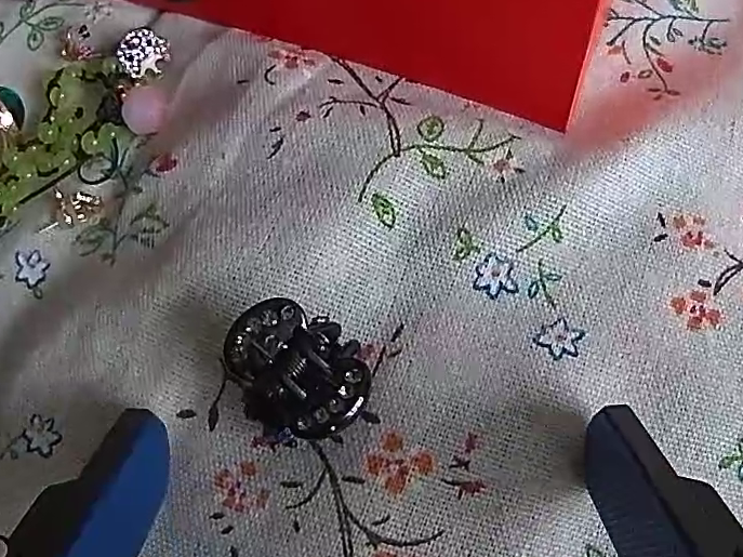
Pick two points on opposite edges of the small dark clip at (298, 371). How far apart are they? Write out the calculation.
Actual size ~ 2.5 cm
Endpoints: (264, 301), (329, 435)
Size in the image = sqrt((329 - 264)**2 + (435 - 301)**2) = 149 px
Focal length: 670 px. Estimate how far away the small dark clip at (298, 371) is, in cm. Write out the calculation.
Distance = focal length * actual size / size in the image = 670 * 2.5 / 149 = 11.2 cm
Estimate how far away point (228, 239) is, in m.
0.133
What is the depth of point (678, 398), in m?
0.119
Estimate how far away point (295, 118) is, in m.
0.144
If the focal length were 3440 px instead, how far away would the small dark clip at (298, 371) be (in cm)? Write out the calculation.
Distance = focal length * actual size / size in the image = 3440 * 2.5 / 149 = 57.7 cm
